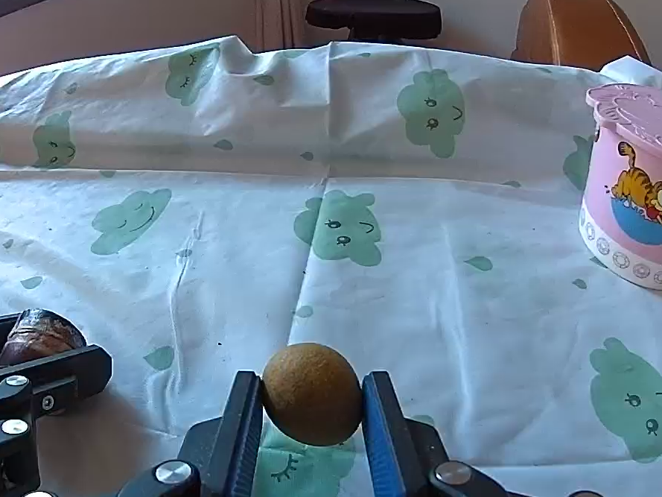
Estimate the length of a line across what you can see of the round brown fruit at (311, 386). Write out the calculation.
True span ≈ 2.7 cm
Opposite edges: (308, 343), (316, 444)
Span in the image = sqrt((316 - 308)^2 + (444 - 343)^2) = 101 px
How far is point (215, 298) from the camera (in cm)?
20.0
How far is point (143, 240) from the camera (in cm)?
23.9
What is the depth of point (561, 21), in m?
0.913
